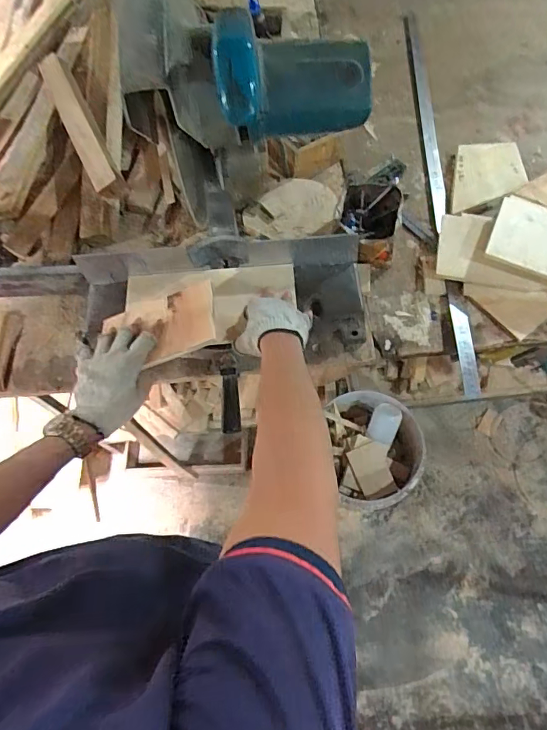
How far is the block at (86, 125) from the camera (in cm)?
90.8
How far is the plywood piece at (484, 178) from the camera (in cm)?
92.8
